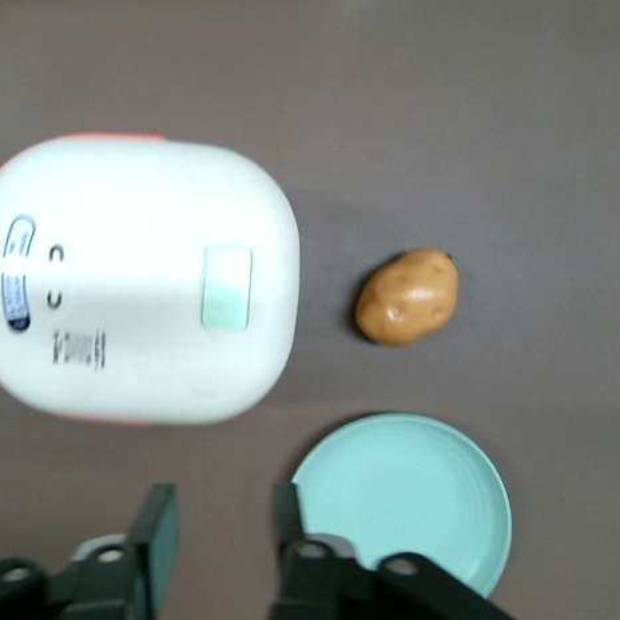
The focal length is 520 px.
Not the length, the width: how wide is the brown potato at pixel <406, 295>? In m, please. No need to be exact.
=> It's about 0.09 m across.
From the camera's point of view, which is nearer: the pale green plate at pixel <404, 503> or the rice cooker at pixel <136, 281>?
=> Should be the rice cooker.
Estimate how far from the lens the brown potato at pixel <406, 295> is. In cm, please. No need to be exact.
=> 41 cm from the camera.
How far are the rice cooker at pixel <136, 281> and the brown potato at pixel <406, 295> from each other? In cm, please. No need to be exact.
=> Somewhere around 22 cm.
